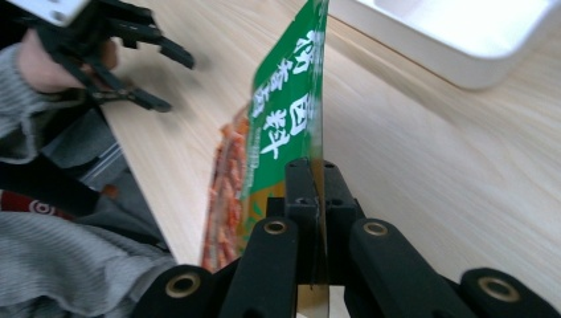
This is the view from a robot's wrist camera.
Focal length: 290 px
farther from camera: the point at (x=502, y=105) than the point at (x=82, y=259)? No
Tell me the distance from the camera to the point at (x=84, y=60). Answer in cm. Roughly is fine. 28
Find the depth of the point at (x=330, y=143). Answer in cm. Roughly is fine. 26
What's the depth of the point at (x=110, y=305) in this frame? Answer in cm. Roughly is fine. 30
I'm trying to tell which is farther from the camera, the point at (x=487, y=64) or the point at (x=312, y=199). point at (x=487, y=64)
